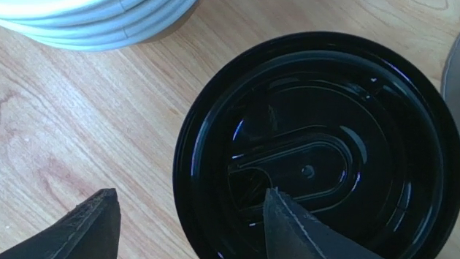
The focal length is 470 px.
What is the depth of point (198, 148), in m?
0.150
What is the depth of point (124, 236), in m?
0.247
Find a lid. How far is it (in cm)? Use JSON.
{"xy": [319, 121], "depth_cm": 16.0}
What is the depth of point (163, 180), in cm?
24.3
